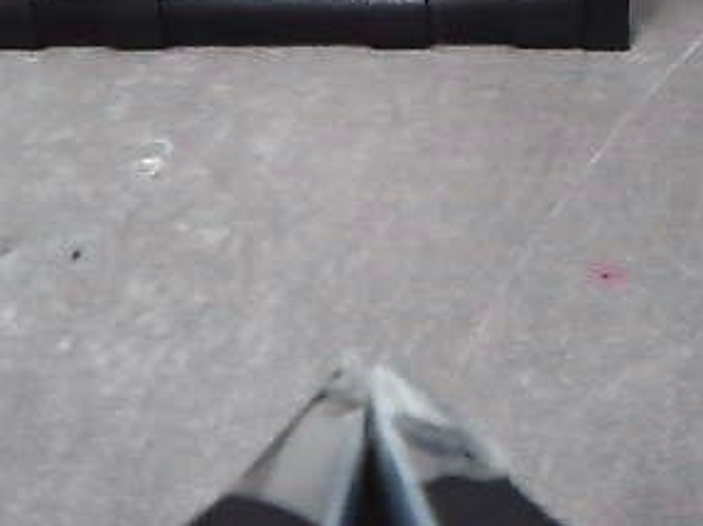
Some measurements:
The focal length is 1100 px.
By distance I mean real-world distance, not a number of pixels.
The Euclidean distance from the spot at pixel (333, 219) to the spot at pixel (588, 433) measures 4.3 in.
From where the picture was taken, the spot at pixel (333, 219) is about 13.2 in away.
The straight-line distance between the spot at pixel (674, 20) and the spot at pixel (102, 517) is 10.5 in.
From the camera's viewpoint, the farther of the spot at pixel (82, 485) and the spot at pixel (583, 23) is the spot at pixel (583, 23).
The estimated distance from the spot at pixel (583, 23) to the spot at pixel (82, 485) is 9.1 in.
